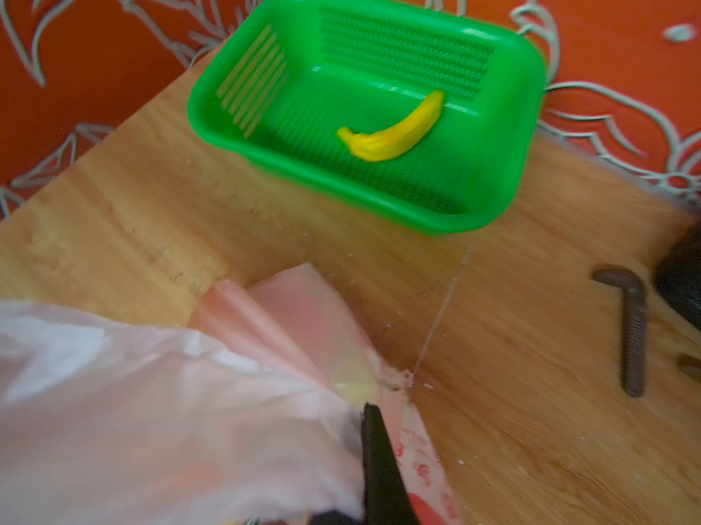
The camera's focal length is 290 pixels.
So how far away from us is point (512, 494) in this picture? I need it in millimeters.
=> 272 mm or so.
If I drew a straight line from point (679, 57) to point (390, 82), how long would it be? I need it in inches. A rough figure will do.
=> Best guess: 13 in.
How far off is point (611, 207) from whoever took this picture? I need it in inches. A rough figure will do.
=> I'd estimate 14 in.
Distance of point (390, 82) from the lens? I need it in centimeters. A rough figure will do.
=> 43 cm or so.
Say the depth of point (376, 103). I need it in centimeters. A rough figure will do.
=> It's about 43 cm away.
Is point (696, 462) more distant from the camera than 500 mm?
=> No.
